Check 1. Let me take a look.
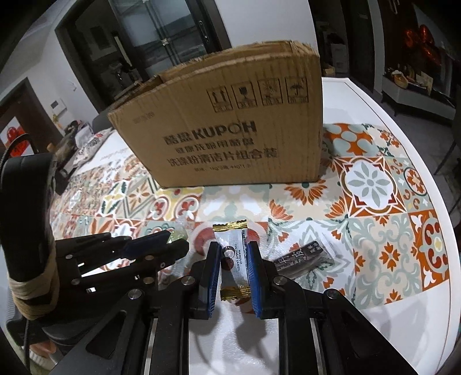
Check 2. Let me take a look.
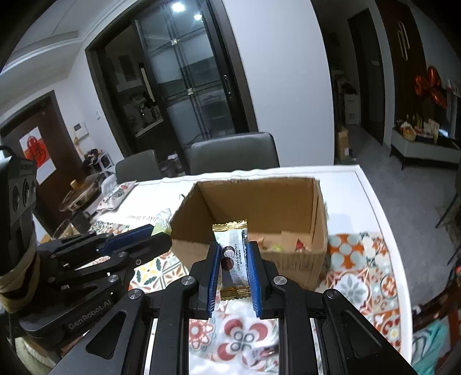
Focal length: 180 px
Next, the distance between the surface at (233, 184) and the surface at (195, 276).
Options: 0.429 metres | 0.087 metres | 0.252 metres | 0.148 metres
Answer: 0.252 metres
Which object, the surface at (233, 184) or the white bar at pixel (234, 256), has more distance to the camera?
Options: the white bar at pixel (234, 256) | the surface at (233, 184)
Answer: the surface at (233, 184)
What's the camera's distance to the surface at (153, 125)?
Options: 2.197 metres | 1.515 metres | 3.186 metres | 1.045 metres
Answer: 2.197 metres
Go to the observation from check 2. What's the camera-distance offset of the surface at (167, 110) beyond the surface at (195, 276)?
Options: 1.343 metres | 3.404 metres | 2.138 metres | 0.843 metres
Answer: 1.343 metres
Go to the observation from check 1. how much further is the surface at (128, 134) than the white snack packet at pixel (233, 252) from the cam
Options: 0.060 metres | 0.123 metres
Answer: 0.060 metres
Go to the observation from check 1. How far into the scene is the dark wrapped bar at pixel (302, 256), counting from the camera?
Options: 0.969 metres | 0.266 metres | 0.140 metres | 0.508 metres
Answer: 0.140 metres
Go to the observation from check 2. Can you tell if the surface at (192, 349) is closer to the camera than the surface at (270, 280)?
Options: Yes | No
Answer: No
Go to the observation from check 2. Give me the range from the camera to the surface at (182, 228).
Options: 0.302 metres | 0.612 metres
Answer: 0.302 metres
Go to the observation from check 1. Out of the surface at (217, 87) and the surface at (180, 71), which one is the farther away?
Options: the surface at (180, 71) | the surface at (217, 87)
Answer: the surface at (180, 71)
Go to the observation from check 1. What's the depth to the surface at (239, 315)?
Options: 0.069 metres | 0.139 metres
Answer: 0.139 metres
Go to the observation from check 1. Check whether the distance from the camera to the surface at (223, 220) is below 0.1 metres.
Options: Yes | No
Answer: No
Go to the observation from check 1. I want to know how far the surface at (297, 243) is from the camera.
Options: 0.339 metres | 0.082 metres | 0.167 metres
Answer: 0.167 metres
